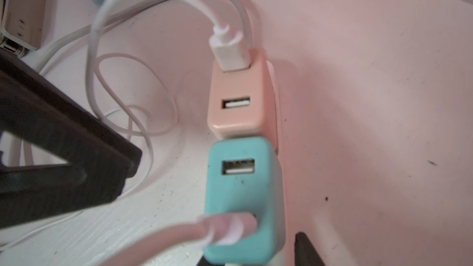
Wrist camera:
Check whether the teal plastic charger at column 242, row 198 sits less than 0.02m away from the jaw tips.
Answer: No
